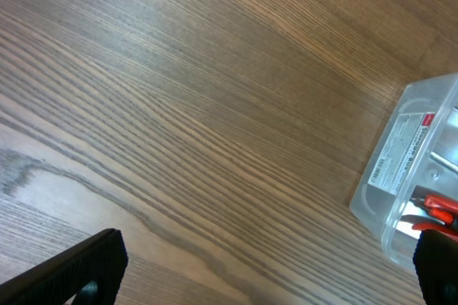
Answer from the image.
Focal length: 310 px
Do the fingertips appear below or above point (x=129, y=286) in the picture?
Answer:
Above.
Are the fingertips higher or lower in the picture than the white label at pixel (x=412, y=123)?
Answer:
Lower.
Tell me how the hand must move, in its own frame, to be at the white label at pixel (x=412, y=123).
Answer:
Right 13.1 centimeters, down 4.5 centimeters, forward 19.3 centimeters.
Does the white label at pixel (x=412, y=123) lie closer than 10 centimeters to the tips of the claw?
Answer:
No.
